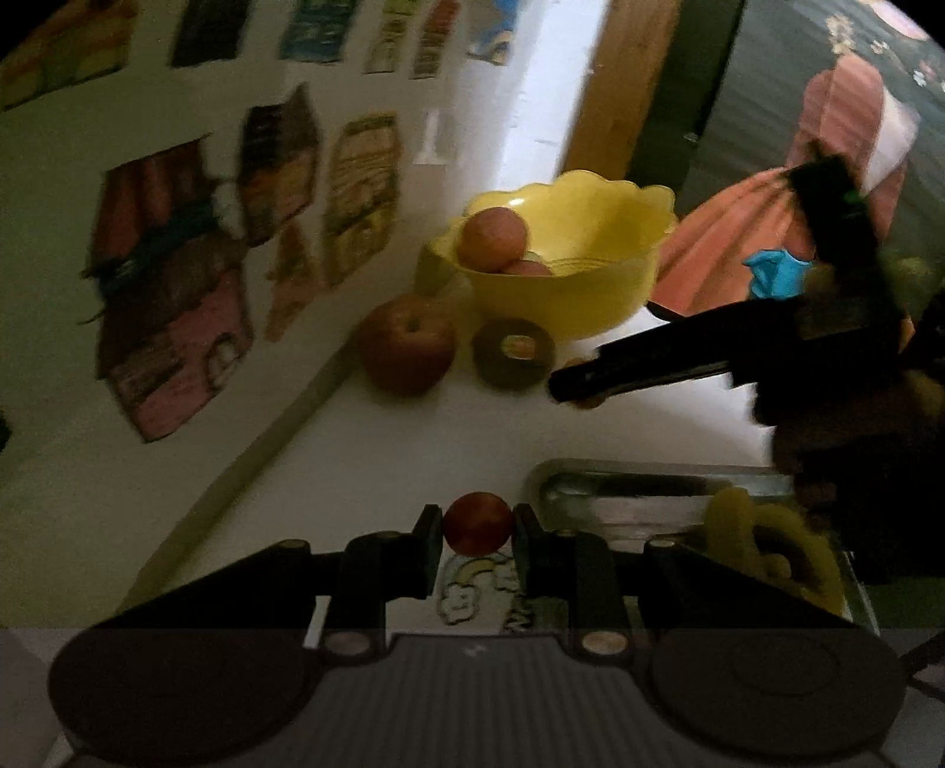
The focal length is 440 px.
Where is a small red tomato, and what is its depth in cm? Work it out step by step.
Pixel: (480, 521)
Endpoints: (454, 502), (500, 547)
Span in the image = √((500 - 454)² + (547 - 502)²) = 64 px
Physical span ≈ 2.2 cm
Depth = focal length · physical span / span in the image = 440 · 2.2 / 64 = 15.1 cm
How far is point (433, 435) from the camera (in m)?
0.294
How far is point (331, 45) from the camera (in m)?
0.137
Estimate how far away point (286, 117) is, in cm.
14.1
